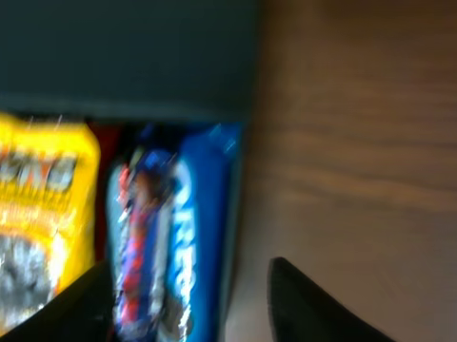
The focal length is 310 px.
If the gripper moves 9 inches in the direction it points, is it still short of the yellow snack packet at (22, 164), or not?
[A] Yes [B] No
[B] No
sideways move needed to align with the yellow snack packet?
[A] left 3.9 inches [B] right 3.9 inches
[A] left 3.9 inches
